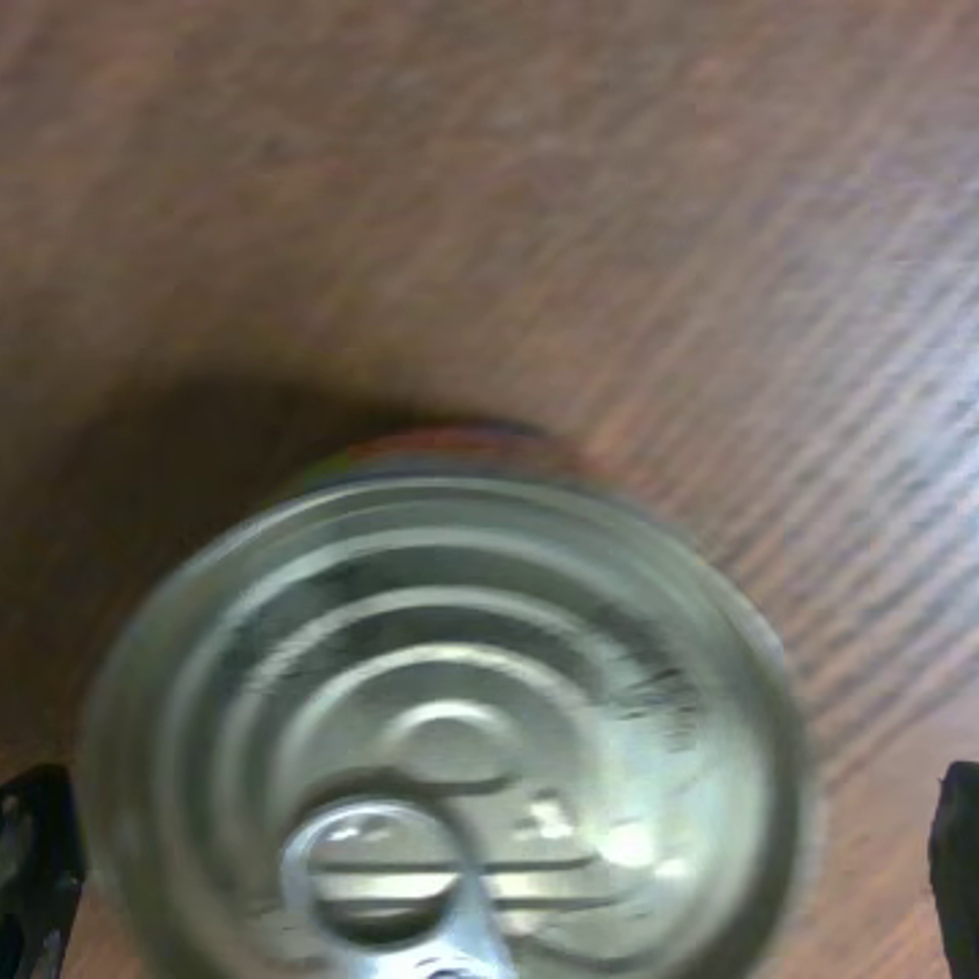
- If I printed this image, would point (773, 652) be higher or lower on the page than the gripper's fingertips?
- higher
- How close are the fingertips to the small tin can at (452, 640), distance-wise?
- roughly 0.8 in
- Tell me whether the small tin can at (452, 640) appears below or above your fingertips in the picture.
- above
